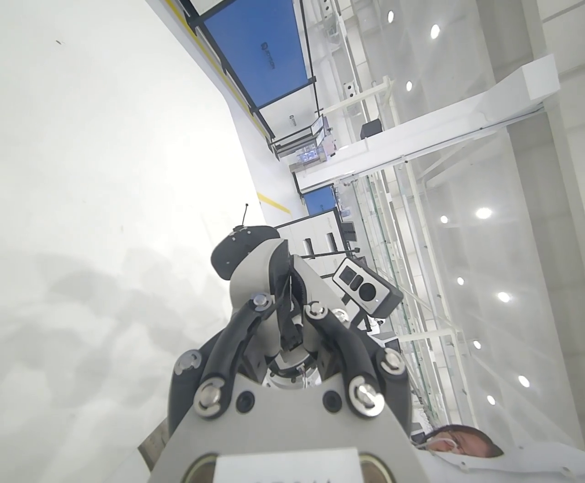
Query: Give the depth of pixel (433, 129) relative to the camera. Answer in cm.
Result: ~271.5 cm.
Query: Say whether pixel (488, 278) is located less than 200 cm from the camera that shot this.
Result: No.
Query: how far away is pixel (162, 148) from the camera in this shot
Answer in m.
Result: ~0.281 m.
